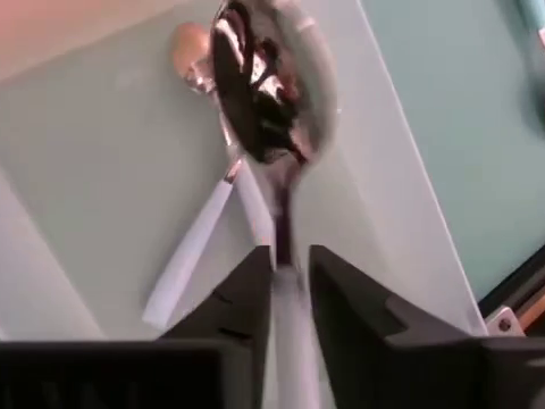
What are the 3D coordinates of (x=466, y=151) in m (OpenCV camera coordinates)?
(0.137, -0.037, 0.263)

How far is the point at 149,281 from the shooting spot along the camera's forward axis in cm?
21.0

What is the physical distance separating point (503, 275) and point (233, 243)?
0.698ft

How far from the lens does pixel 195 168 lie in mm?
210

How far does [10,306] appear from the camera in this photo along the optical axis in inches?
7.64

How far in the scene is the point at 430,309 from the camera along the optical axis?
26.0 cm

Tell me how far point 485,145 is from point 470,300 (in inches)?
4.43

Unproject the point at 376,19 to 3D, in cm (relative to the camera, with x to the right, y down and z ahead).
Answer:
(6.6, -11.7, 23.4)

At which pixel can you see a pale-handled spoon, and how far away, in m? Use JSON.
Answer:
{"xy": [267, 84], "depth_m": 0.112}

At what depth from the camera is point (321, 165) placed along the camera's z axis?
230 millimetres

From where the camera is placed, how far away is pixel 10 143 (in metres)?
0.185

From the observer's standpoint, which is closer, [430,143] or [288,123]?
[288,123]

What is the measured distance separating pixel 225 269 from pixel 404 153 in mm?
140

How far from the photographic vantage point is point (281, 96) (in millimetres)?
112

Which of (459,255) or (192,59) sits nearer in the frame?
(192,59)

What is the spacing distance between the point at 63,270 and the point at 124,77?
0.110 metres

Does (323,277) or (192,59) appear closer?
(323,277)

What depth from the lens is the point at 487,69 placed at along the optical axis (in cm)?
26.0
